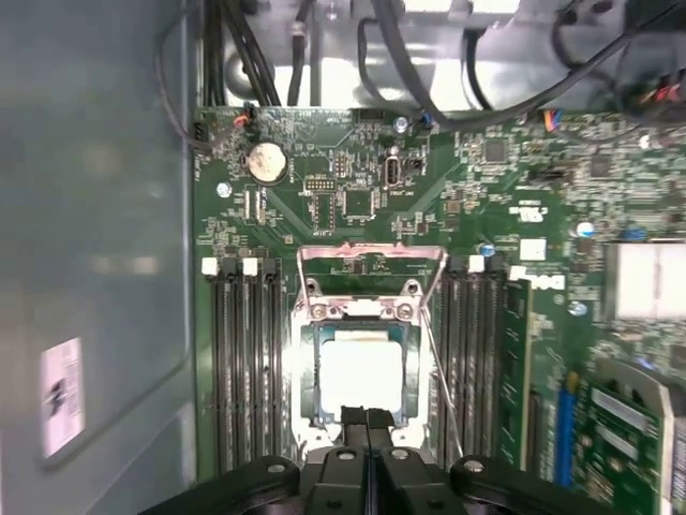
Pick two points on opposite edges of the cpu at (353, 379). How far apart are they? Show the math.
Physical size ≈ 4.5 cm
Endpoints: (320, 380), (402, 378)
Size in the image = √((402 - 320)² + (380 - 378)²) = 82 px
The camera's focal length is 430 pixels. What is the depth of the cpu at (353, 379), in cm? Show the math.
Depth = focal length · physical size / size in the image = 430 · 4.5 / 82 = 23.6 cm
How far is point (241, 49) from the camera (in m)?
0.234
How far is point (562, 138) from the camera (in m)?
0.232
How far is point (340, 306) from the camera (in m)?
0.230
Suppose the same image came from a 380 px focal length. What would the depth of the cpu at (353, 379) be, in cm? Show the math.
Depth = focal length · physical size / size in the image = 380 · 4.5 / 82 = 20.9 cm
